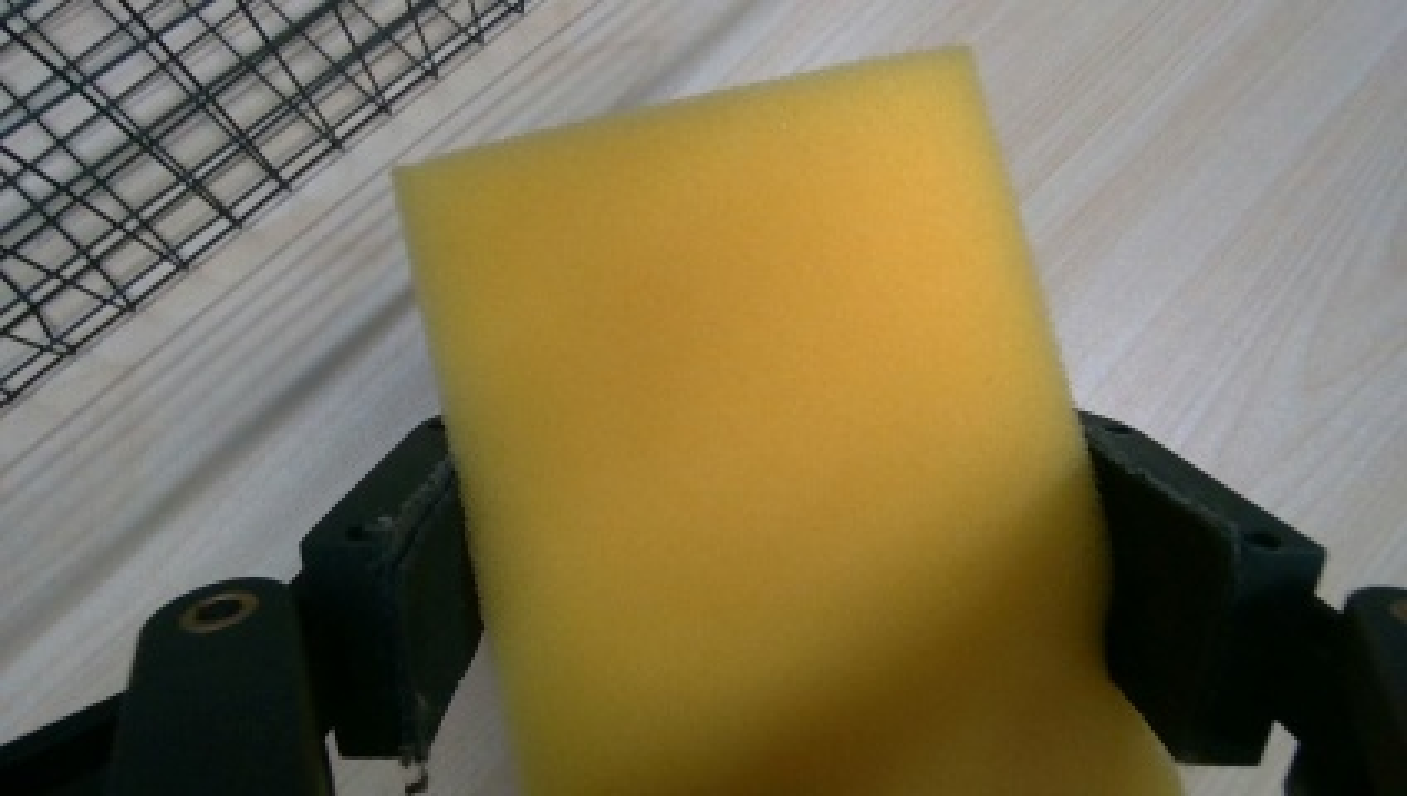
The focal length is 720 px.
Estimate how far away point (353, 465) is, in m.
0.146
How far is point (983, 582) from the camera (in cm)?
7.7
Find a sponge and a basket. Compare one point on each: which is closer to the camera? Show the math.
Sponge: pixel (754, 449), depth: about 7.5 cm
Basket: pixel (184, 147), depth: about 15.4 cm
Depths: 7.5 < 15.4
Closer to the camera: sponge
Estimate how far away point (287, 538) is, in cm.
14.2
